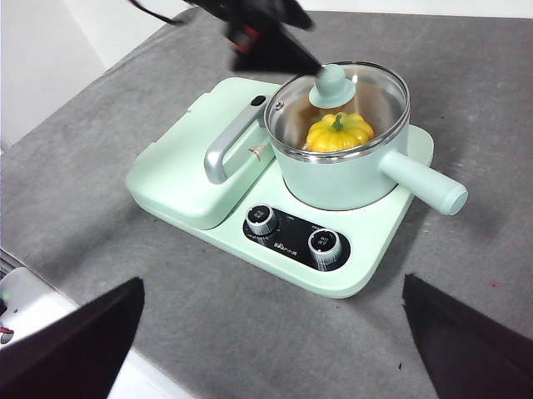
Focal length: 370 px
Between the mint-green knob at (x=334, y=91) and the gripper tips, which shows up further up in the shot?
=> the mint-green knob at (x=334, y=91)
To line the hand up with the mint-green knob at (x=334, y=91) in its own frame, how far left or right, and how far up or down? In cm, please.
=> 6.1 centimeters right / 3.6 centimeters up
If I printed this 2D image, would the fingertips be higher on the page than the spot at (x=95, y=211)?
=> no
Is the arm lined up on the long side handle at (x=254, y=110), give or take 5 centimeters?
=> yes
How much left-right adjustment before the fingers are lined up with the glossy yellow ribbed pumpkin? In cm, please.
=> 8.2 centimeters right
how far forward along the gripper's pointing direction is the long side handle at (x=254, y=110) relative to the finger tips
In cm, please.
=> approx. 37.9 centimeters
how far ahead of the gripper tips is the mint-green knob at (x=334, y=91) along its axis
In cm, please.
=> approx. 28.9 centimeters
